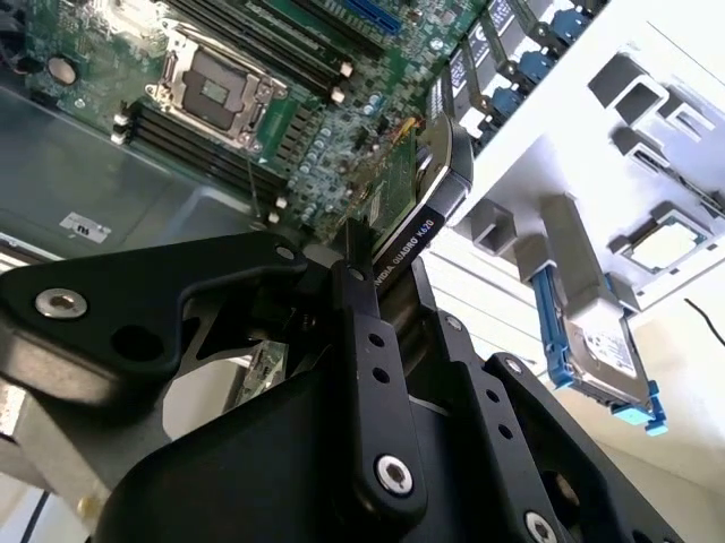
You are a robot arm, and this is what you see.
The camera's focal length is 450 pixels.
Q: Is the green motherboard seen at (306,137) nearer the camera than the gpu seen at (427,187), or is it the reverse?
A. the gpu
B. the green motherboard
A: A. the gpu
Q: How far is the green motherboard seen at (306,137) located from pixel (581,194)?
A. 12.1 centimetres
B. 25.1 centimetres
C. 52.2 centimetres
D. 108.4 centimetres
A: B. 25.1 centimetres
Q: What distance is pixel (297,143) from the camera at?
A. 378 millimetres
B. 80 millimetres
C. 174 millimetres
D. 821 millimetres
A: A. 378 millimetres
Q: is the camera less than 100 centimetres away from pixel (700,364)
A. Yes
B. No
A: B. No
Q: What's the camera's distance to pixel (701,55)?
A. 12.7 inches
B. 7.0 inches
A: A. 12.7 inches
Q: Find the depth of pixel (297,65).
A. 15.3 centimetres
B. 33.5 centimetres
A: B. 33.5 centimetres
